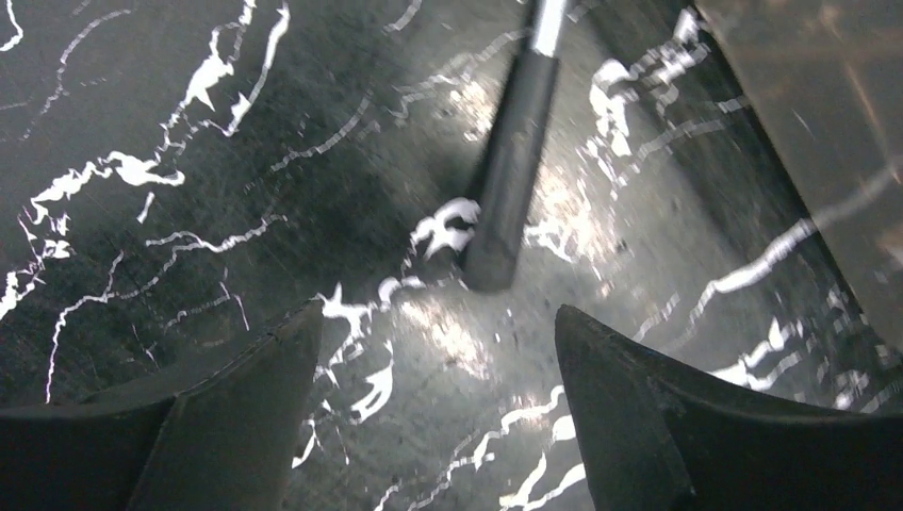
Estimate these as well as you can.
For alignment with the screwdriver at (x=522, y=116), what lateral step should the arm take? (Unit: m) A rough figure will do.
Right 0.03 m.
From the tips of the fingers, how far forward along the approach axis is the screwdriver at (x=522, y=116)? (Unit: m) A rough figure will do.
0.05 m.
